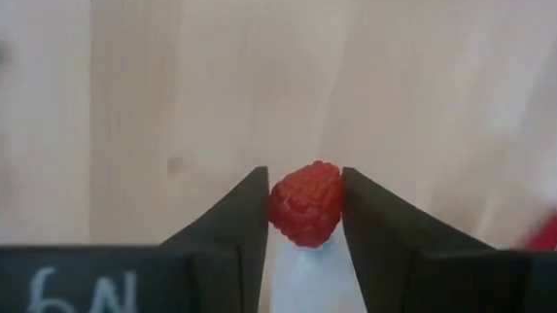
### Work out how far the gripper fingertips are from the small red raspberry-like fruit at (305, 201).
0.7 inches

